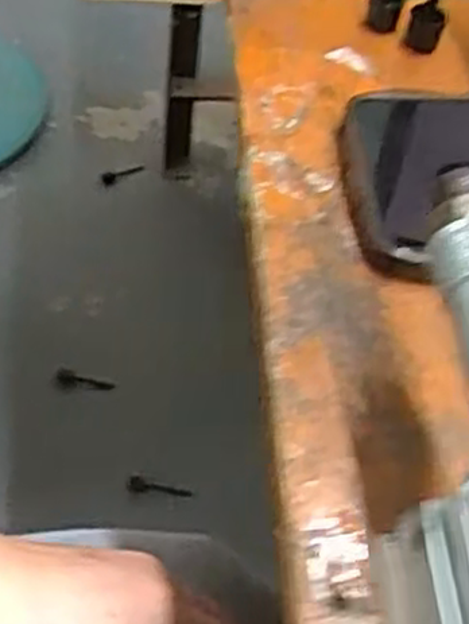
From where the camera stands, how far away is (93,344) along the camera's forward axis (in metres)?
1.135

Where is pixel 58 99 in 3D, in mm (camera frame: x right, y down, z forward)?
(-256, -307, 1367)

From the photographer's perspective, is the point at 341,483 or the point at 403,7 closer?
the point at 341,483

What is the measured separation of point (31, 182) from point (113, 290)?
0.709 ft

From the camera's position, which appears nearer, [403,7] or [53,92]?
[403,7]

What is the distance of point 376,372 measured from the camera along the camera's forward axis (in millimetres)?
291

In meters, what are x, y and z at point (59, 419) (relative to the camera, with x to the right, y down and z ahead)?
(-0.195, 0.117, 1.106)

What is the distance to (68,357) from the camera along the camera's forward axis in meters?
1.120

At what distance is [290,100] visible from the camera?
35.4 cm

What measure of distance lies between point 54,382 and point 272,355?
2.789 feet

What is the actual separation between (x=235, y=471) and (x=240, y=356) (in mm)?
121

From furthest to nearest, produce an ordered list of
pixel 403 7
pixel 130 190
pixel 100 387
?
pixel 130 190 → pixel 100 387 → pixel 403 7

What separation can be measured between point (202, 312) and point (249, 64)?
78.1 cm

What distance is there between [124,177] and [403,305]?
1009 millimetres

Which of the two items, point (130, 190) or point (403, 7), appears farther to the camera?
point (130, 190)

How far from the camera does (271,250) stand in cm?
31.3

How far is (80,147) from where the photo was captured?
131.6 centimetres

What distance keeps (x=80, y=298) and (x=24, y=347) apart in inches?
3.52

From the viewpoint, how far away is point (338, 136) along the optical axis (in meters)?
0.340

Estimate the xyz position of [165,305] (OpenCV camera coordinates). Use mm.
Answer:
(-83, -10, 1157)

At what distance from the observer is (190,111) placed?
1234 mm

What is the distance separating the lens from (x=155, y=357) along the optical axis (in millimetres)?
1116

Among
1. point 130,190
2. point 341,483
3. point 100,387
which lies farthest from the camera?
point 130,190
